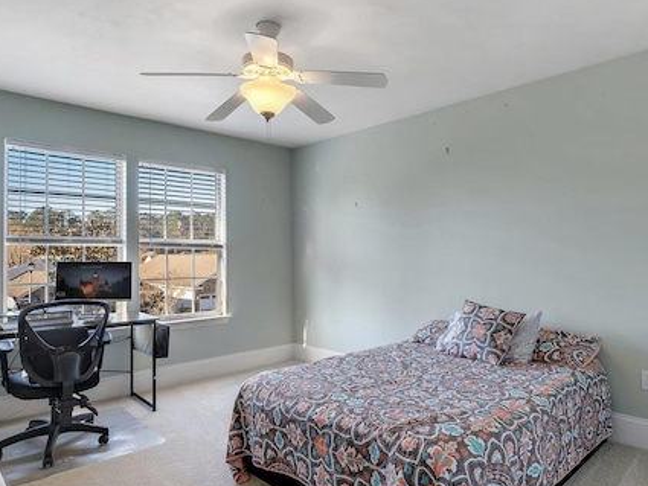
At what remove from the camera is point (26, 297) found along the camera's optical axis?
12.4ft

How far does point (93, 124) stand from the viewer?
409 cm

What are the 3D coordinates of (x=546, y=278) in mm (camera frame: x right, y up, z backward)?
(1681, -271, -3392)

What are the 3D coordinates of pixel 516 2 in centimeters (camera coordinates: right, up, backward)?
(100, 124, -242)

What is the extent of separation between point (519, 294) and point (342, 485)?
7.28ft

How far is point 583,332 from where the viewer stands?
3180mm

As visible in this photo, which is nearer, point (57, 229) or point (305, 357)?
point (57, 229)

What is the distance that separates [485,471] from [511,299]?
2093 millimetres

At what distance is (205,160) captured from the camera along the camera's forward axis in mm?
4795

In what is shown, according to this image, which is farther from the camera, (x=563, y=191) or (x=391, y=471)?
(x=563, y=191)

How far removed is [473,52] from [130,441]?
11.4ft

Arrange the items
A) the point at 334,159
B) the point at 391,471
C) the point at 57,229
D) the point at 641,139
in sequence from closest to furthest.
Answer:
the point at 391,471, the point at 641,139, the point at 57,229, the point at 334,159

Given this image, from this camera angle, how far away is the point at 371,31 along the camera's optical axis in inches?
107

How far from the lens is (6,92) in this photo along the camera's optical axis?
3670 mm

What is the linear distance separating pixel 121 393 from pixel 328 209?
2772mm

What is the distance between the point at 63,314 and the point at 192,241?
1488 mm

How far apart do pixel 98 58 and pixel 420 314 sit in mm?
3221

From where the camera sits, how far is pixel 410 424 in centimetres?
193

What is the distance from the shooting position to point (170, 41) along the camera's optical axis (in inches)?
112

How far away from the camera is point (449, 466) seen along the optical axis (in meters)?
1.67

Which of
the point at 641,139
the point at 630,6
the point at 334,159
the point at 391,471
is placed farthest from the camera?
the point at 334,159

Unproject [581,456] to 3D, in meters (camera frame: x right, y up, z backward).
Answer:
(1.51, -1.26, -2.57)

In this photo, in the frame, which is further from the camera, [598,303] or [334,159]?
[334,159]
